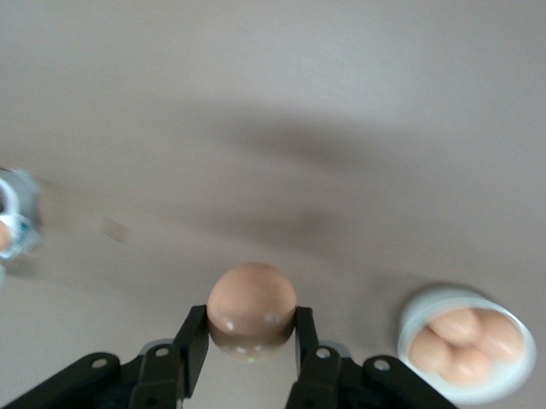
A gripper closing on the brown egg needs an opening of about 39 mm.
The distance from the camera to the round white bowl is 334 mm.
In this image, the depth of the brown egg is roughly 141 mm.
